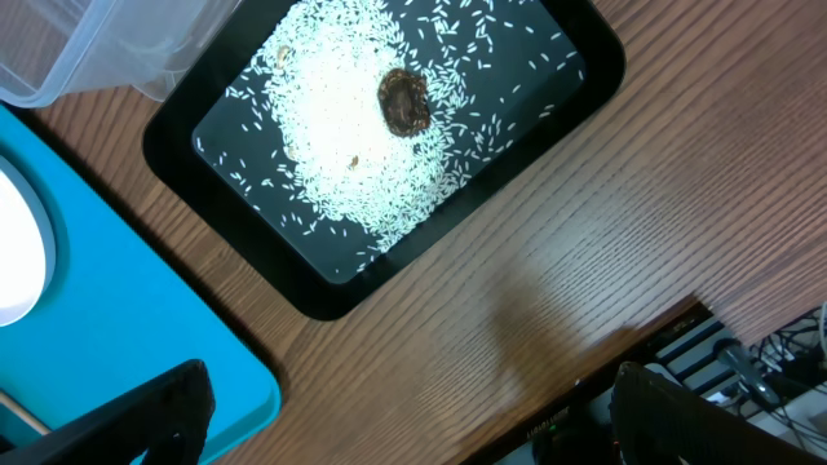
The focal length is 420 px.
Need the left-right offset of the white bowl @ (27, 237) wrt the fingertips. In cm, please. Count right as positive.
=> -32.7
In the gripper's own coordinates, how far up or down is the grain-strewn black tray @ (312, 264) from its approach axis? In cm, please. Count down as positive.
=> 9.6
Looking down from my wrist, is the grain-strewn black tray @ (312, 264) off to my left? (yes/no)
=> Yes.
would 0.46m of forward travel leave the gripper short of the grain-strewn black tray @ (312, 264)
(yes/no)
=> No.
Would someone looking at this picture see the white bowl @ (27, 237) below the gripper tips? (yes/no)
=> No.
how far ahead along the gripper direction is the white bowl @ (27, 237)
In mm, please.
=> 245
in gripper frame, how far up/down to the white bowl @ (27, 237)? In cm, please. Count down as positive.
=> 8.0
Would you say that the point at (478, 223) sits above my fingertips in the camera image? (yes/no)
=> Yes.
